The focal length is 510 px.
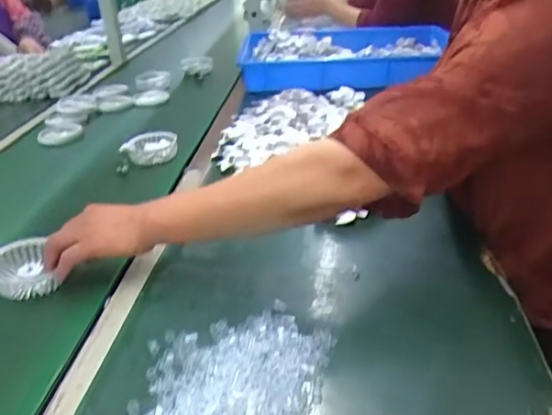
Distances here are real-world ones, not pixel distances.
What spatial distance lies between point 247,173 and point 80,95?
93.2 cm

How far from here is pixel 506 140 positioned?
505 mm

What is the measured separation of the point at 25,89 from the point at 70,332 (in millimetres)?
765

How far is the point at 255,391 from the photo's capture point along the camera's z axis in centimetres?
43.4

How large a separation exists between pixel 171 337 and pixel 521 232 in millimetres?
410

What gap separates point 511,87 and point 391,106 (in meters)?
0.114

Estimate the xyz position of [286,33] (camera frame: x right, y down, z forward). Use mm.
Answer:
(29, -476, 1410)

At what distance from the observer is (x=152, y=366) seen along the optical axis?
0.482 m

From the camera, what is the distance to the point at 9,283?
1.927ft

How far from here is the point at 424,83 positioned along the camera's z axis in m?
0.496

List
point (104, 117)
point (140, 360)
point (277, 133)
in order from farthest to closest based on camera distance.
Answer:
1. point (104, 117)
2. point (277, 133)
3. point (140, 360)

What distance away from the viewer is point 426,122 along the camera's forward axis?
48.7 cm

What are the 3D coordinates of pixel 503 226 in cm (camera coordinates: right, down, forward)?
(26.3, 2.2, 59.3)

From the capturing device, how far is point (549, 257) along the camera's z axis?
61.6 centimetres

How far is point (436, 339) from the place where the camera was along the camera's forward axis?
2.203 feet

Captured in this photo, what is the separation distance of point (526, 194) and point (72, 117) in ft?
3.056

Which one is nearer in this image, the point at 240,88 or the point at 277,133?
the point at 277,133

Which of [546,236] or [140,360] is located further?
[546,236]

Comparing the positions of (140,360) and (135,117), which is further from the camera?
(135,117)

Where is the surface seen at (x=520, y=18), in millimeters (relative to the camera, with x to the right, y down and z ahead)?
(239, -184, 503)

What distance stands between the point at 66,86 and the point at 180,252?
0.846 meters

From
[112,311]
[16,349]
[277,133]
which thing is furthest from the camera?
[277,133]

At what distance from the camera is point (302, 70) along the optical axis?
3.889 feet
